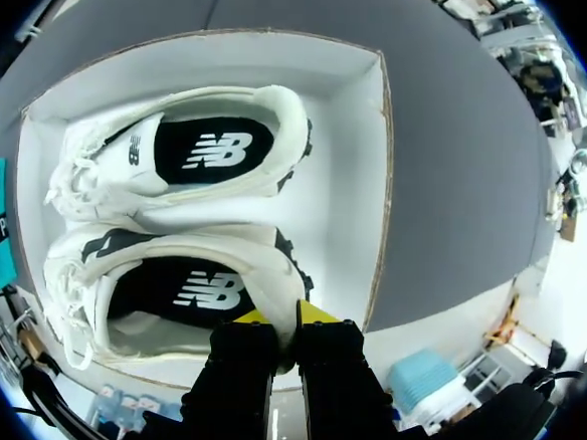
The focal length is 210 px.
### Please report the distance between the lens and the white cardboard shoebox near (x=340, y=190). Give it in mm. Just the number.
200

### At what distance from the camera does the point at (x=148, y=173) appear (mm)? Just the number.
103

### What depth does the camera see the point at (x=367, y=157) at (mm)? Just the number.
148

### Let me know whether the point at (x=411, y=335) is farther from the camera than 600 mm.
yes

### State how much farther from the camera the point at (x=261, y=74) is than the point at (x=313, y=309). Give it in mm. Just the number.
56

